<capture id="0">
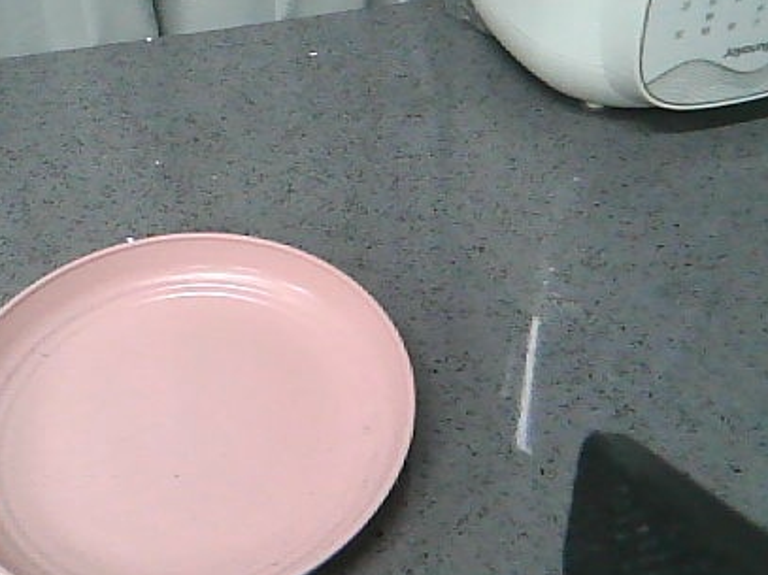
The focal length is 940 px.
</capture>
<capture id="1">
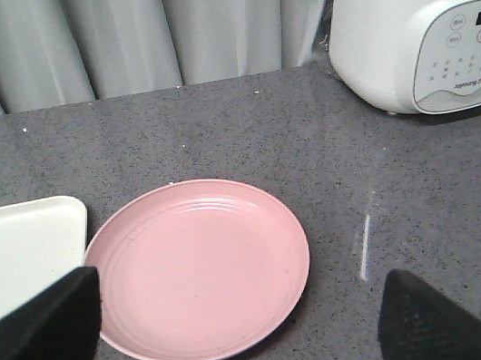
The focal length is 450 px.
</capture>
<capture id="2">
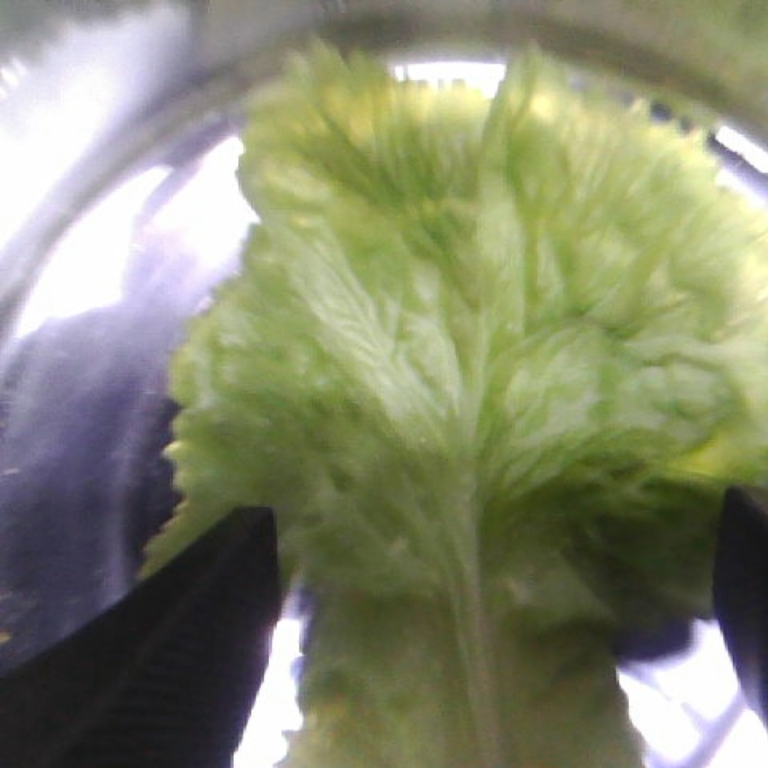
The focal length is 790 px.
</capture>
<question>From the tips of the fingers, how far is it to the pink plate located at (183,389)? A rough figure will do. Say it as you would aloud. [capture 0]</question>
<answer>Thirty-one centimetres.</answer>
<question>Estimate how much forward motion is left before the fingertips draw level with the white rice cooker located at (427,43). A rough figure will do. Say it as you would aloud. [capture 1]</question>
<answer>Forty centimetres.</answer>
